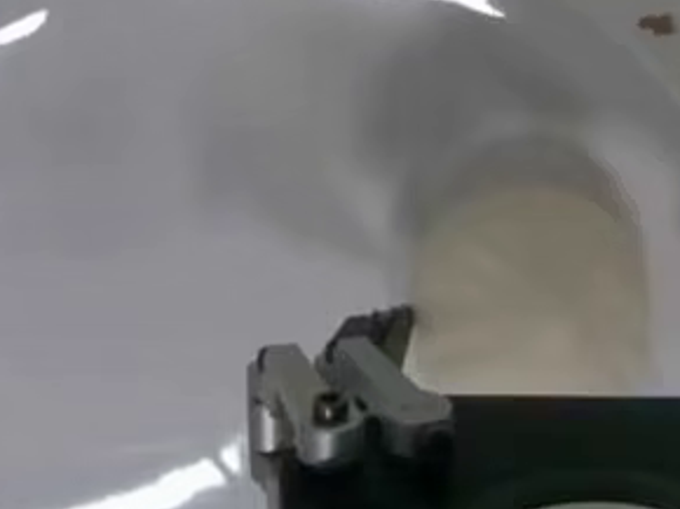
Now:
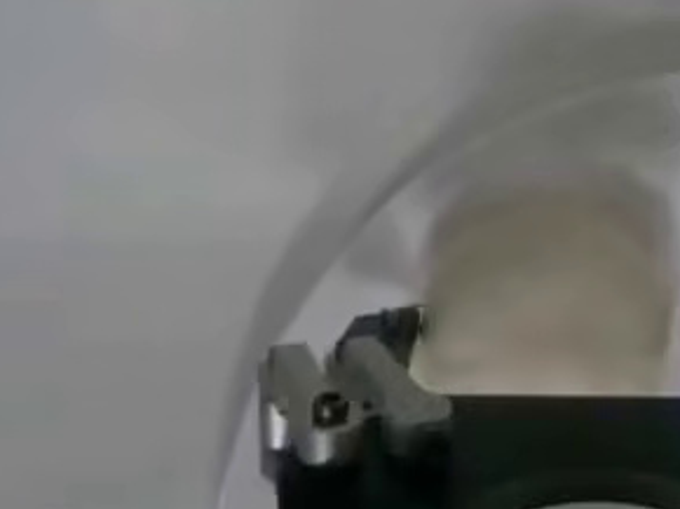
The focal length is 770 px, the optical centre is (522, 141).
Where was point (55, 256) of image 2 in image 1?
out of view
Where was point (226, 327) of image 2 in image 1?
out of view
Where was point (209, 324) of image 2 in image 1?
out of view
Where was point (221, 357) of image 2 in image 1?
out of view
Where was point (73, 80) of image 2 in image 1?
out of view
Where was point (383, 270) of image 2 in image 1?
out of view
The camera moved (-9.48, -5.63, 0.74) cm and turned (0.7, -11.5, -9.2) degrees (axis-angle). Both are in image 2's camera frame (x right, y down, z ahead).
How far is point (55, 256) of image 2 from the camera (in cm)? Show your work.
Same point in image 1: out of view, so can't triangulate
Estimated depth: about 26.1 cm
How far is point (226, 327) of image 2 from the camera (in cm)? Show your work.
Same point in image 1: out of view, so can't triangulate
Estimated depth: about 26.0 cm
